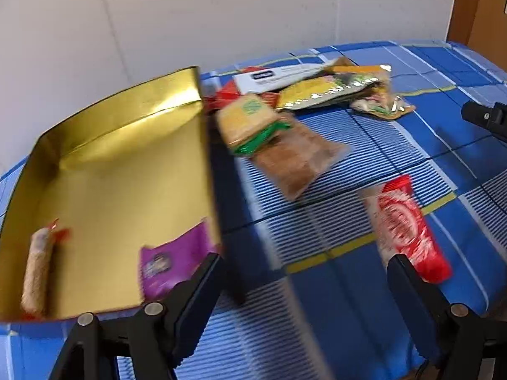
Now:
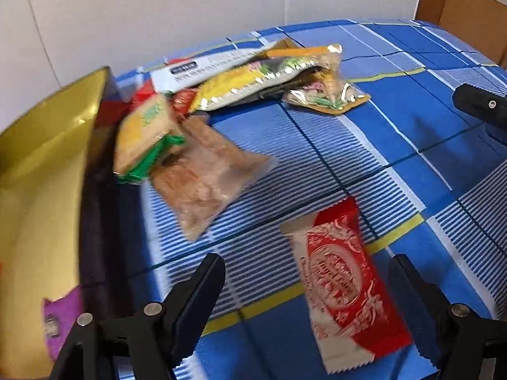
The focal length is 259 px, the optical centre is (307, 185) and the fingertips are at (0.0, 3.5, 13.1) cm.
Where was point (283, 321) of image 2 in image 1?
[360, 259]
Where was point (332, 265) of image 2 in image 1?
[396, 217]
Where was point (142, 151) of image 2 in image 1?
[254, 132]
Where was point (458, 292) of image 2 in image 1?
[483, 248]
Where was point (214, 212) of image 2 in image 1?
[308, 181]
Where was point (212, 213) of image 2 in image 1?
[307, 182]
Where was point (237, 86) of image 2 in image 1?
[317, 93]
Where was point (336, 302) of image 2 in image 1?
[400, 241]
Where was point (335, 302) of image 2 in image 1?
[400, 241]
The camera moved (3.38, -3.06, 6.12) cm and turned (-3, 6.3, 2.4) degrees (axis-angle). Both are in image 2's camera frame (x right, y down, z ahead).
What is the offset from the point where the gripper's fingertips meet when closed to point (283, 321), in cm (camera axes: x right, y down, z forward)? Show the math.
In image 1: (360, 259)
Lens distortion: too large to triangulate
Estimated depth ≈ 12.5 cm
Right of the camera ≈ -1.3 cm
Down from the camera ≈ 7.3 cm
From the fingertips = (right, down, depth) - fingertips = (-1.3, 7.3, 12.5) - (0.0, 3.5, 13.1) = (-1.3, 3.8, -0.6) cm
Between the fingers? no
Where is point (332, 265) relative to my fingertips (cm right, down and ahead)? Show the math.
In image 1: (396, 217)
Lens distortion: small
Without the rotation = (396, 217) rotated by (3, -6.3, -2.4) degrees = (366, 199)
Shift in y = 199 - 265 = -66 px
Pixels from centre = 199 - 185 = 14 px
Depth = (focal length * move down - pixels from centre * move ahead) / shift = (259 * (-3.06) - 14 * 6.12) / (-66) = (-792.54 - 85.68) / (-66) = -878.22 / (-66) = 13.3 cm
Right of the camera = (x - centre x) * depth / focal length = (332 - 307) * 13.3 / 259 = 1.3 cm
Down from the camera = (y - centre y) * depth / focal length = (265 - 185) * 13.3 / 259 = 4.1 cm
From the fingertips = (right, down, depth) - fingertips = (1.3, 4.1, 13.3) - (0.0, 3.5, 13.1) = (1.3, 0.6, 0.2) cm
Between the fingers? yes
